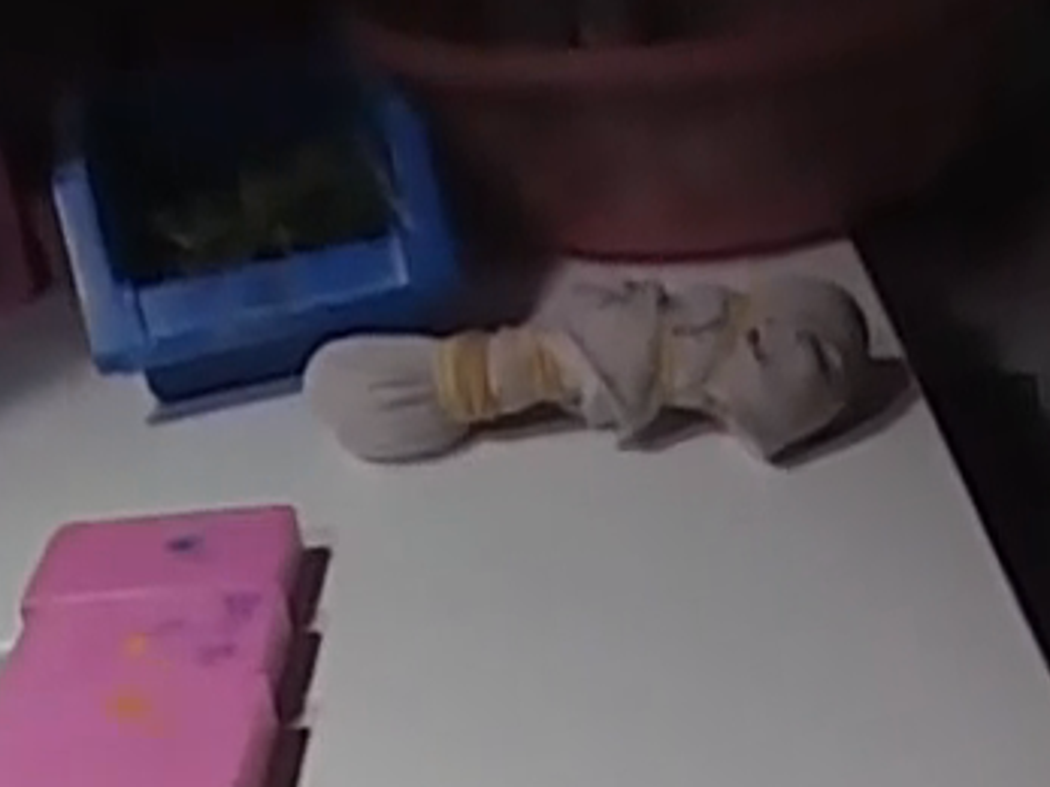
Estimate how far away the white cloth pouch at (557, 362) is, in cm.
58.3
